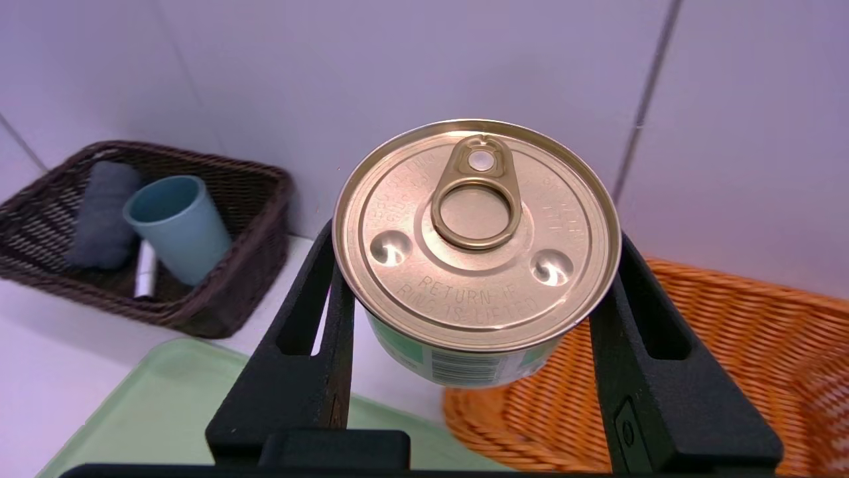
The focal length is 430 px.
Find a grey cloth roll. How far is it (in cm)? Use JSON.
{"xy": [103, 213], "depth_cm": 48.0}
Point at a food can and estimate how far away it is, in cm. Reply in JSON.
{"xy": [476, 239], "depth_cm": 9.7}
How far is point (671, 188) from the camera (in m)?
0.325
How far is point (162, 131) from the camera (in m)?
0.498
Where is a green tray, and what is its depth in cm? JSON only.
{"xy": [152, 405], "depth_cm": 39.5}
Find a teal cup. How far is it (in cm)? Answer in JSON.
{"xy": [176, 225], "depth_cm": 41.0}
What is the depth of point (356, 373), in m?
0.409
